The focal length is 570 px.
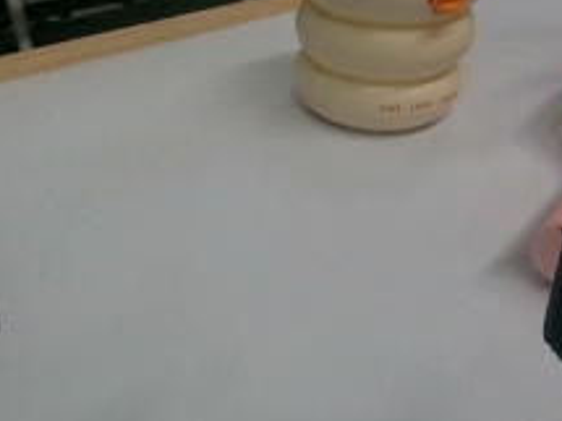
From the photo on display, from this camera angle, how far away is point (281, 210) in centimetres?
28.8

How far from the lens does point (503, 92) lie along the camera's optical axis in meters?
0.392

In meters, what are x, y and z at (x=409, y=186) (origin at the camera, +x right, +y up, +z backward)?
(0.066, 0.012, -0.307)

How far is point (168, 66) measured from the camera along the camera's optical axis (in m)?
0.413

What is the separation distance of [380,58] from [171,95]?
144mm

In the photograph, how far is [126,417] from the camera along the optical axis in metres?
0.196

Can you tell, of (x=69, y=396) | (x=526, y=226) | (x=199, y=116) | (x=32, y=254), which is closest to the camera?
(x=69, y=396)

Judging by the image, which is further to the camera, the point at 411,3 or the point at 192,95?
the point at 192,95

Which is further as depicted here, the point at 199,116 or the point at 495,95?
the point at 495,95

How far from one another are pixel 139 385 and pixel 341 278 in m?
0.098

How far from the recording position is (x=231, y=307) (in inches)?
9.36

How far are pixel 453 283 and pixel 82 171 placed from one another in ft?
0.656

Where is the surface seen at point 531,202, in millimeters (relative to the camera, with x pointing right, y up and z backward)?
(125, 4, -300)

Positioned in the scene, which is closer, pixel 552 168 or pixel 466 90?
pixel 552 168

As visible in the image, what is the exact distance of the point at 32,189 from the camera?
294 millimetres

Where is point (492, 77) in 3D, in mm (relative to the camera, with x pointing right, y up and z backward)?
(145, 92, -410)

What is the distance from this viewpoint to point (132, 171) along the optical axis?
0.310 metres

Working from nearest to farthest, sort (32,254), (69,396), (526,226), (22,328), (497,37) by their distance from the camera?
(69,396), (22,328), (32,254), (526,226), (497,37)

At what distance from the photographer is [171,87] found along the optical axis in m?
0.388

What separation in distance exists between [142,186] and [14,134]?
10.3cm

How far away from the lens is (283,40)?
455 millimetres

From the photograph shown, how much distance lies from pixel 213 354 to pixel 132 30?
0.388 m

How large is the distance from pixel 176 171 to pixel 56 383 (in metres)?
0.140
